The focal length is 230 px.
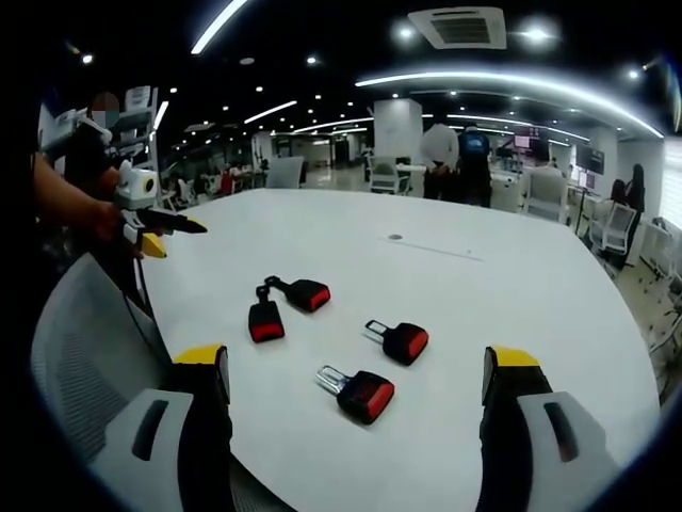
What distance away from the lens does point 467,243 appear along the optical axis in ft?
1.899

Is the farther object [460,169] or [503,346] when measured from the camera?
[460,169]

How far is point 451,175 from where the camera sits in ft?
8.100

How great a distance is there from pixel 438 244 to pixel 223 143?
691.7 cm

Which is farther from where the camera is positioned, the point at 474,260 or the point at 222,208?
the point at 222,208

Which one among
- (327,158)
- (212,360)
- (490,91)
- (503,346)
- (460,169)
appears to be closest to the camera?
(212,360)

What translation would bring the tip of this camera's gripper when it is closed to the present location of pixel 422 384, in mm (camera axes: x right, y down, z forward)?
(84, 96, 98)

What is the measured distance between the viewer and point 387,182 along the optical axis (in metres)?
3.097

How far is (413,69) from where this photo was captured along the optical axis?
3220mm

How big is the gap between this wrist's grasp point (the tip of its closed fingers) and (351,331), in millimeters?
204

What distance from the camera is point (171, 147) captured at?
430.4 centimetres

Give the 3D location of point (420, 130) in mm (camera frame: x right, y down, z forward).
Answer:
(1710, -2856, 4598)

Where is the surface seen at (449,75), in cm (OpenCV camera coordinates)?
(193.1, -336.5, 299.1)

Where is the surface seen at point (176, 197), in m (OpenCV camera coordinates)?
(-3.510, -1.095, 3.532)

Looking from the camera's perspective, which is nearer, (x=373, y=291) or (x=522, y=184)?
(x=373, y=291)

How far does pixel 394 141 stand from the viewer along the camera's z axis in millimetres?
4770

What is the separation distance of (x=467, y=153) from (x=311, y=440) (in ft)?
9.908

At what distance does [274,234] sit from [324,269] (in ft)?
1.090

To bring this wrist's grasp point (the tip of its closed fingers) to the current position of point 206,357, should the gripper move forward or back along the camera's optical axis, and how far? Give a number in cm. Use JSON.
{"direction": "back", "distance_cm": 4.7}

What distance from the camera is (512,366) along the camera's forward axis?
0.067 meters

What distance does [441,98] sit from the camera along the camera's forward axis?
4.401 m

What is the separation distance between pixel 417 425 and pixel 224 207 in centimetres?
160.4

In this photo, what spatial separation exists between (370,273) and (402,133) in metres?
5.131

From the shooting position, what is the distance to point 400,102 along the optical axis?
4328 mm

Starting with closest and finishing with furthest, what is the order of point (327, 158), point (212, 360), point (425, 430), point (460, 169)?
point (212, 360) → point (425, 430) → point (460, 169) → point (327, 158)

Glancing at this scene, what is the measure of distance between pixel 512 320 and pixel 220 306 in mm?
531

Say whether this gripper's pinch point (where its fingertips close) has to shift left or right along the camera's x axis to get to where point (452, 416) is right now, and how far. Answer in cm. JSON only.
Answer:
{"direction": "right", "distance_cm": 10.8}
